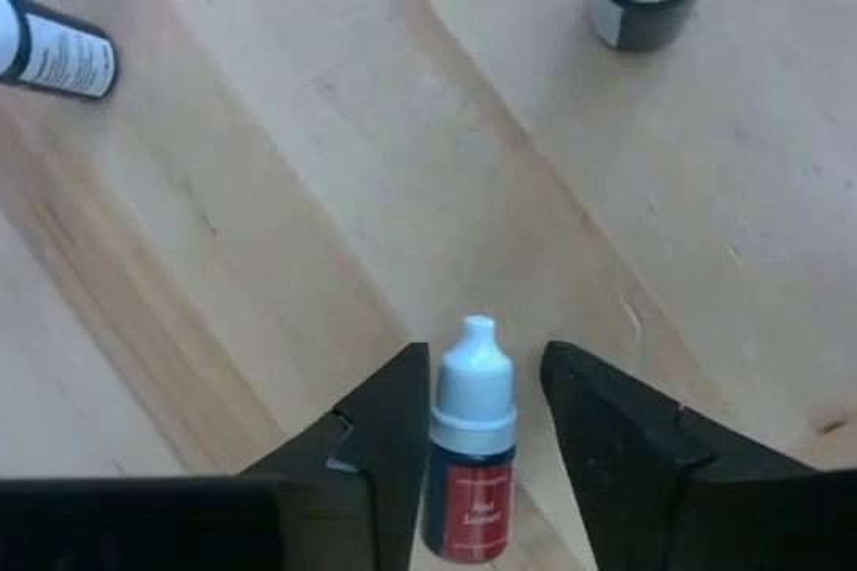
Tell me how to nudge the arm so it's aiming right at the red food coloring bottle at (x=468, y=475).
Left 0.3 inches, down 0.2 inches.
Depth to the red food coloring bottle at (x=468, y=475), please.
3.5 inches.
